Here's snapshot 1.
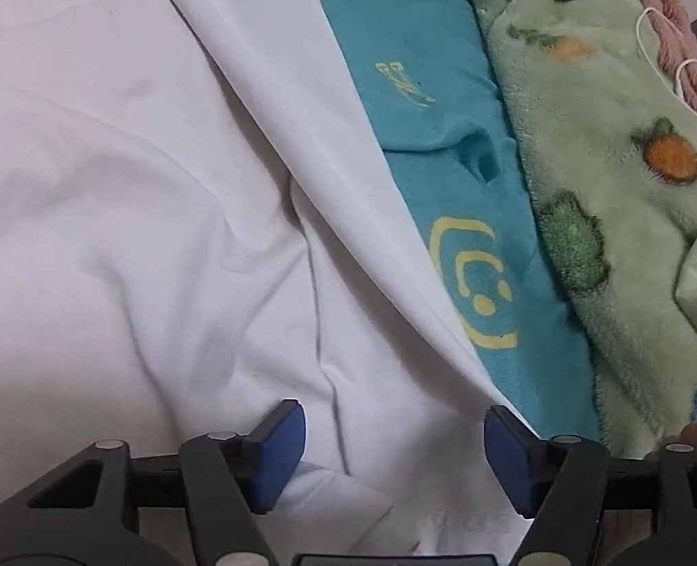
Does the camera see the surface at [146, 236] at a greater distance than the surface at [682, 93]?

no

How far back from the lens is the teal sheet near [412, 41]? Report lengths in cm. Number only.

37.6

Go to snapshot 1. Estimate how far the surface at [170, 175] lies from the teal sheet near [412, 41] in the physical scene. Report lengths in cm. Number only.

29.8

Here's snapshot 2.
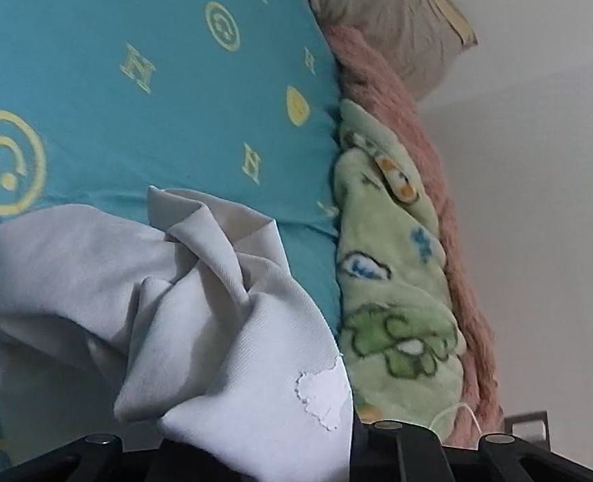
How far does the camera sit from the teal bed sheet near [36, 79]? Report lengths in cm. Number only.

31.4

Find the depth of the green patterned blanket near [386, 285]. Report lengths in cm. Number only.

70.0

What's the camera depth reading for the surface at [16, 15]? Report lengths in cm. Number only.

31.0

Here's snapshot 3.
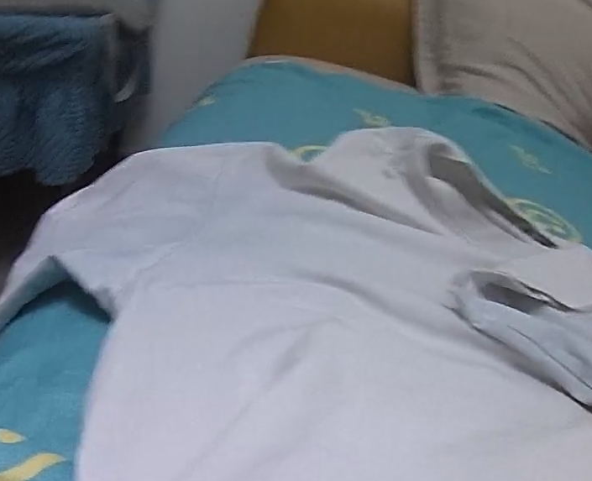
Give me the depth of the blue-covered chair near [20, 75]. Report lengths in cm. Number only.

74.9

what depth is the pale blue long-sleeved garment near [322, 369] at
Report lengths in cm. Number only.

26.1

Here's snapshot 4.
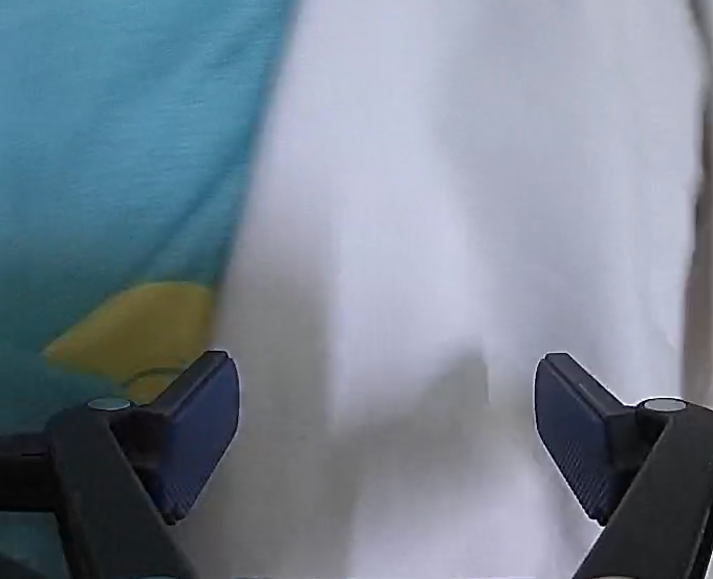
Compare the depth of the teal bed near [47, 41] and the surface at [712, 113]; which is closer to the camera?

teal bed near [47, 41]

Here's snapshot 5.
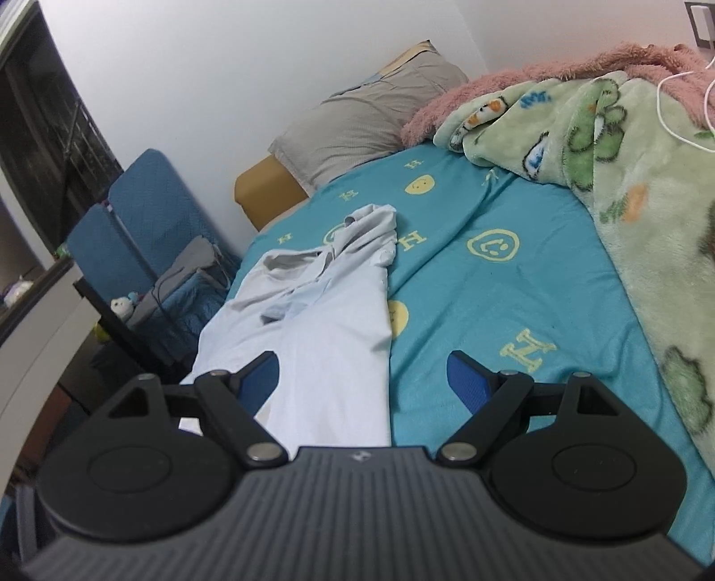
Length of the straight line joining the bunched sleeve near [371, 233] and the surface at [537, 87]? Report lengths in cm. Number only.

42.3

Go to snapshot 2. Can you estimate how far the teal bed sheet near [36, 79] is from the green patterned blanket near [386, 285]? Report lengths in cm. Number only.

52.3

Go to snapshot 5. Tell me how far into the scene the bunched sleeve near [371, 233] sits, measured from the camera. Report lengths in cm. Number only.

52.3

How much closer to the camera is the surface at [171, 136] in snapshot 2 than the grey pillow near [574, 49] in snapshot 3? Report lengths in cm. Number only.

41.6

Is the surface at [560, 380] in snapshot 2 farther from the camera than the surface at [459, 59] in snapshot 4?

yes

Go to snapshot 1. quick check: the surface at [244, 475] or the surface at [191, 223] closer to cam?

surface at [244, 475]

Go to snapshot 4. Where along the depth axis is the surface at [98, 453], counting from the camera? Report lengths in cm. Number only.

9.0

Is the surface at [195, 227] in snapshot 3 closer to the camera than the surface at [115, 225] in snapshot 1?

no

